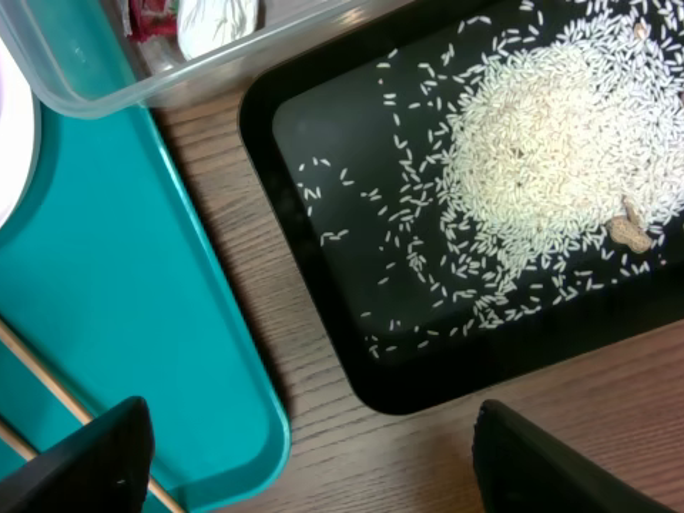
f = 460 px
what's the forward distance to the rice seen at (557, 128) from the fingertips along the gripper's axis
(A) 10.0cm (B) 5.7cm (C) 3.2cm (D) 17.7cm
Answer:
(D) 17.7cm
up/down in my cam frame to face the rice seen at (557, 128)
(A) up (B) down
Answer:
(A) up
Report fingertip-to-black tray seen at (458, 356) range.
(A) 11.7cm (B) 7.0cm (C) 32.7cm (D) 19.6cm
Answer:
(D) 19.6cm
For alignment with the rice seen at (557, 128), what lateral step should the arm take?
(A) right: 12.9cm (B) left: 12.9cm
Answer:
(A) right: 12.9cm
